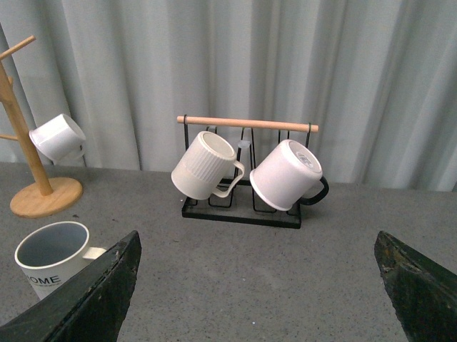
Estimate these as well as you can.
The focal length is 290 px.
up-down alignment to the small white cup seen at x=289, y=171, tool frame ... 14.5 cm down.
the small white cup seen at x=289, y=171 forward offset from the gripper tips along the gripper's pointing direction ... 30.6 cm.
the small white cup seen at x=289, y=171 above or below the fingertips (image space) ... Above.
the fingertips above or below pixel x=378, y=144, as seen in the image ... Below.
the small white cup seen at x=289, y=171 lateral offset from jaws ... 8.4 cm right.
